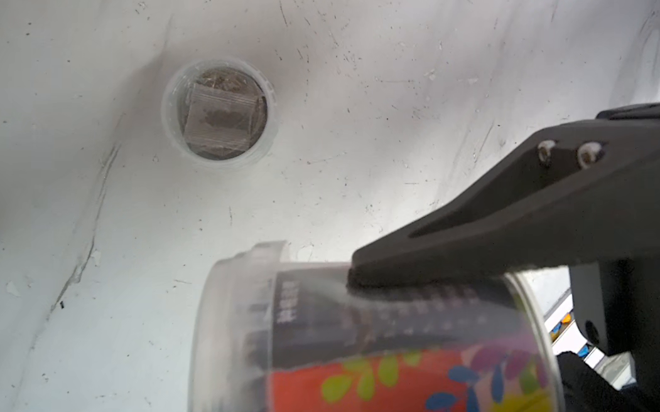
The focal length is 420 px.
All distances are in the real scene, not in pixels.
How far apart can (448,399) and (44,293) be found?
34.5 cm

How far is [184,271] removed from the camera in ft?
1.13

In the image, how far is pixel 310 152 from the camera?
34.5 centimetres

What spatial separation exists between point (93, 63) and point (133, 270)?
0.15 metres

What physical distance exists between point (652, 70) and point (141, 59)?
0.44m

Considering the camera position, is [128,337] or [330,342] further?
[128,337]

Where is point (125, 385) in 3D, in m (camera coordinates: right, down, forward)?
(-0.141, 0.119, 0.342)

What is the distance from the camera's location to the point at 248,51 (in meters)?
0.35

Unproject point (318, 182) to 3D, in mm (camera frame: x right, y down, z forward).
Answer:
(-6, -18, 345)

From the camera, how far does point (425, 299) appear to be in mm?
86

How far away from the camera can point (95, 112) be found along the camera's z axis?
34.6 cm

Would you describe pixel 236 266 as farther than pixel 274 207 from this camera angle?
No

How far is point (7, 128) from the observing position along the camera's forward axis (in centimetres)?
34.6

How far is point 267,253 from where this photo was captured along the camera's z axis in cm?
9.5

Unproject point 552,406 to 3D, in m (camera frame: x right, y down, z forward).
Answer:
(0.043, 0.036, 0.077)

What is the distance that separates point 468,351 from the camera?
79mm

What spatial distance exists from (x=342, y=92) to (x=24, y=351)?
0.28 m

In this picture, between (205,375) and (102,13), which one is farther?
(102,13)

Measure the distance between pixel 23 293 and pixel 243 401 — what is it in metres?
0.33

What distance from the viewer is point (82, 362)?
342mm

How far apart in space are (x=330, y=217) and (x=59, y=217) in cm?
19.2
